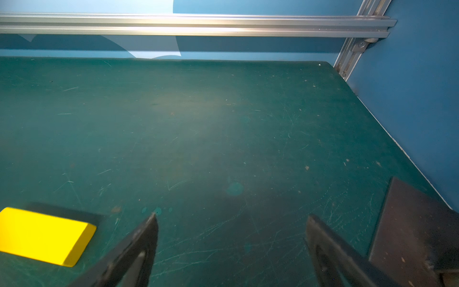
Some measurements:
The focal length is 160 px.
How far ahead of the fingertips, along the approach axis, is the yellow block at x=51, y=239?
0.029 metres
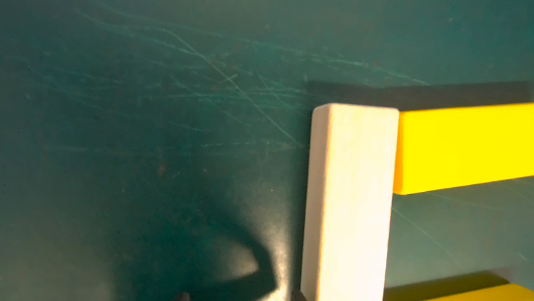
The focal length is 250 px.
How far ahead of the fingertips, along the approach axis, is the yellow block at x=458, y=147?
0.020 metres
